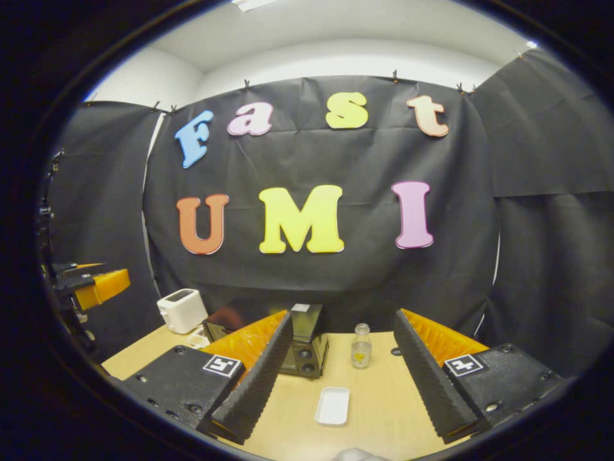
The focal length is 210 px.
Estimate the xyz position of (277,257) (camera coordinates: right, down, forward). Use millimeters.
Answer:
(-126, 125, 847)

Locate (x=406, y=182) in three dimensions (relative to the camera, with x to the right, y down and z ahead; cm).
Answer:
(39.0, -22.4, 72.6)

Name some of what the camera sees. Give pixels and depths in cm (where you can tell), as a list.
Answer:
- bottle [361,347]: 47.1 cm
- toaster [181,310]: 67.9 cm
- empty white rectangular dish [332,406]
- oven [307,349]: 43.9 cm

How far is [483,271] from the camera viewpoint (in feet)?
2.078

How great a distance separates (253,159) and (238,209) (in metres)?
0.253

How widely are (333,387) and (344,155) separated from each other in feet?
3.059

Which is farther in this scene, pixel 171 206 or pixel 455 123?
pixel 171 206

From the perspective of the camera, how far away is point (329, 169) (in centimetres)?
80.4

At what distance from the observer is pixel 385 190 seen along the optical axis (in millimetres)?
754

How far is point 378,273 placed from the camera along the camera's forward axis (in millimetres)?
755

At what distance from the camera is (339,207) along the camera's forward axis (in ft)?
2.623

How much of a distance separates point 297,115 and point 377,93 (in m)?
0.404

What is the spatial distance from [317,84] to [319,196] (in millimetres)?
667

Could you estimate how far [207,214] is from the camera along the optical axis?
90.9cm

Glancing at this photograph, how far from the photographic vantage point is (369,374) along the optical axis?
0.440m

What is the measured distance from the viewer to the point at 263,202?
85.2 centimetres

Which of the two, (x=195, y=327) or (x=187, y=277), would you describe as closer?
(x=195, y=327)
